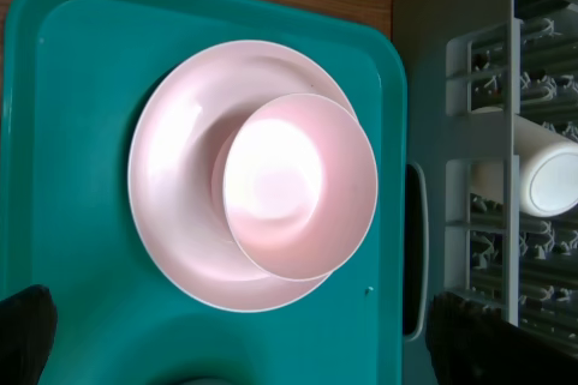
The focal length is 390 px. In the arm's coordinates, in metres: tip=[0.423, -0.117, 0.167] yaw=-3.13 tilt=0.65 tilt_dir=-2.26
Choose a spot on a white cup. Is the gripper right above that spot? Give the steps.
White cup: pixel (555, 161)
Spot straight below the gripper: (122, 228)
Offset right in the image ≈ 0.267 m
Offset up in the image ≈ 0.046 m
Image right, in the arm's axes = (cos(yaw), sin(yaw)) = (cos(-3.13), sin(-3.13)) = (-1.000, -0.012)
Image up, in the arm's axes = (-sin(yaw), cos(yaw)) = (0.012, -1.000)
Move = offset right × image right + offset up × image up = 0.267 × (-1.000, -0.012) + 0.046 × (0.012, -1.000) = (-0.266, -0.049) m
New position = tip + move = (0.423, -0.117) + (-0.266, -0.049) = (0.157, -0.166) m
Distance to move = √((-0.266)² + (-0.049)²) = 0.270 m
Lined up (within 0.02 m)? 0.270 ≥ 0.02, so no
